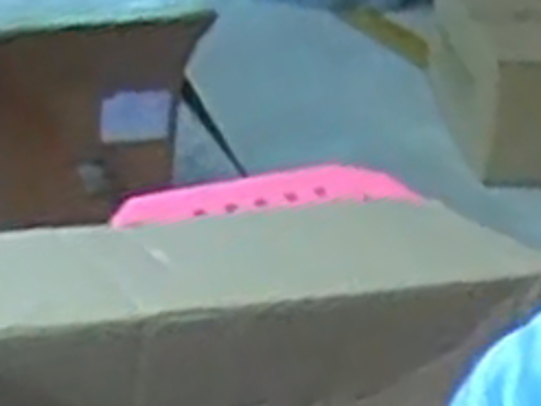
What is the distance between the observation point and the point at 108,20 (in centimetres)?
160.5

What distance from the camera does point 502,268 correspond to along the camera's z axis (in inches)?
32.98

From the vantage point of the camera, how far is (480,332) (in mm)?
844

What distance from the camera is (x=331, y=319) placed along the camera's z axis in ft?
2.654

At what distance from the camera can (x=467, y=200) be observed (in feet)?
7.158

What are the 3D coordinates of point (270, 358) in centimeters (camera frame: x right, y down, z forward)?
(0.0, 8.0, 80.9)

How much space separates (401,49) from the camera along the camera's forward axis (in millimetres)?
2716

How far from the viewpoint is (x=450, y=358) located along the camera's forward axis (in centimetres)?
84.6

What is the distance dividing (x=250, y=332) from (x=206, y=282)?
0.034 meters

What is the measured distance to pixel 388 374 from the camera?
0.837 metres

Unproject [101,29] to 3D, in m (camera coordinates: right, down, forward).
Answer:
(-0.176, -0.181, 1.605)

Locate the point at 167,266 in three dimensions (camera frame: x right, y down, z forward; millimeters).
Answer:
(-55, 34, 822)

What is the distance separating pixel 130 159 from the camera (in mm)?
1791

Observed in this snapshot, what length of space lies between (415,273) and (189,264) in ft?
0.391
